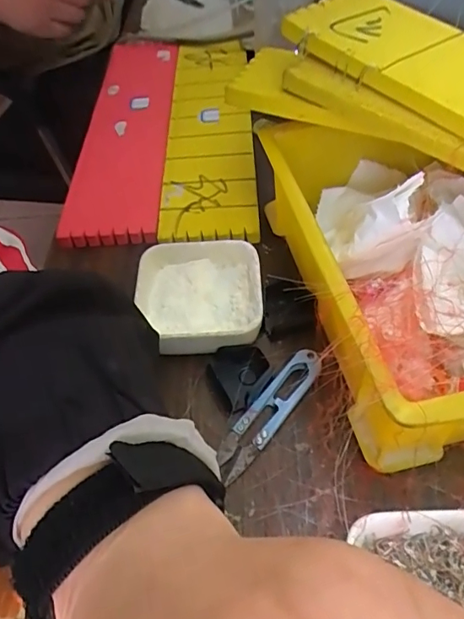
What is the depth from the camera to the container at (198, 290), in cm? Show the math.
Edges: (134, 297), (262, 297)
True size across the line of sight ~ 8.6 cm
Size in the image = 262 - 134 = 128 px
Focal length ~ 480 px
Distance from the camera = focal length * true size / size in the image = 480 * 8.6 / 128 = 32.2 cm
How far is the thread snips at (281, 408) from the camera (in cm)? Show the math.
Edges: (318, 354), (222, 470)
True size across the line of sight ~ 8.9 cm
Size in the image = sqrt((318 - 222)**2 + (470 - 354)**2) = 151 px
Distance from the camera = focal length * true size / size in the image = 480 * 8.9 / 151 = 28.3 cm
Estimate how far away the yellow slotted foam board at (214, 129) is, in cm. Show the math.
Edges: (208, 44), (208, 239)
True size across the line of sight ~ 19.1 cm
Size in the image = 239 - 44 = 195 px
Distance from the camera = focal length * true size / size in the image = 480 * 19.1 / 195 = 47.0 cm
